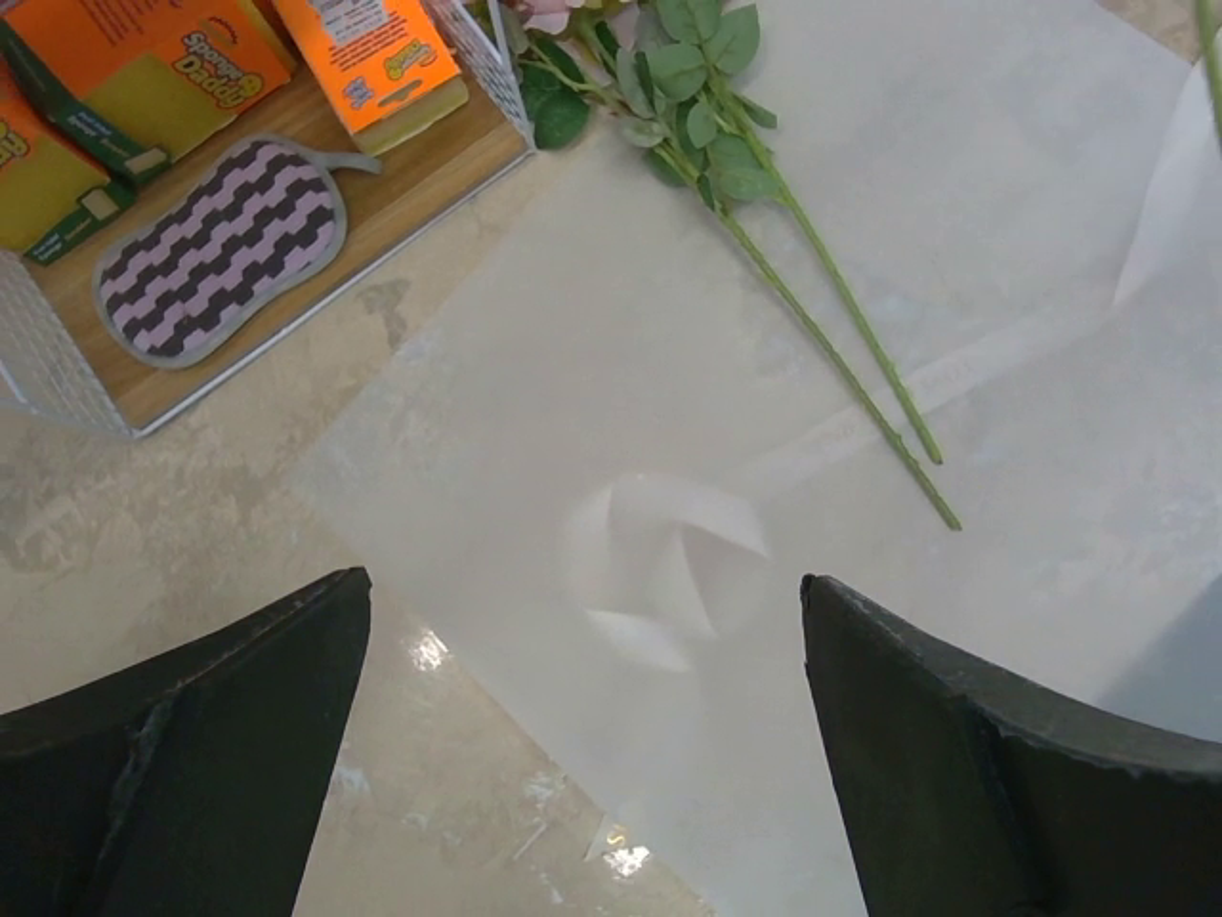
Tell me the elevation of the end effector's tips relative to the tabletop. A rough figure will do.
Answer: 11 in
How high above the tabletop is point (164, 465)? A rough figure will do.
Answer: 0 in
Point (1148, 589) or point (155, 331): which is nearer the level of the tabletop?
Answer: Point (1148, 589)
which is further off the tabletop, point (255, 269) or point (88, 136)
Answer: Point (88, 136)
